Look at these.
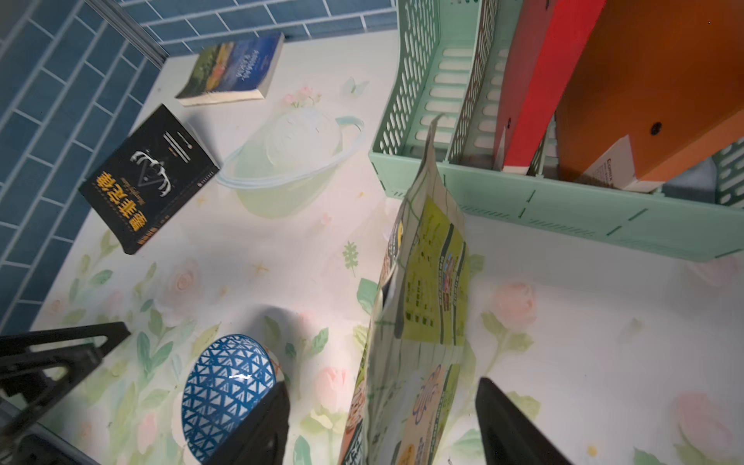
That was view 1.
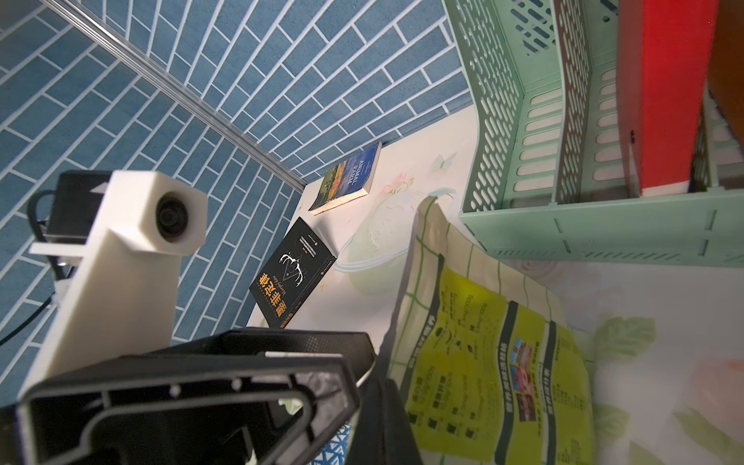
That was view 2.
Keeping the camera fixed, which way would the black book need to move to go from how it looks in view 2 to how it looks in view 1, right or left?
left
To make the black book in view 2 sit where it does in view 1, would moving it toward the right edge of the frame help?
no
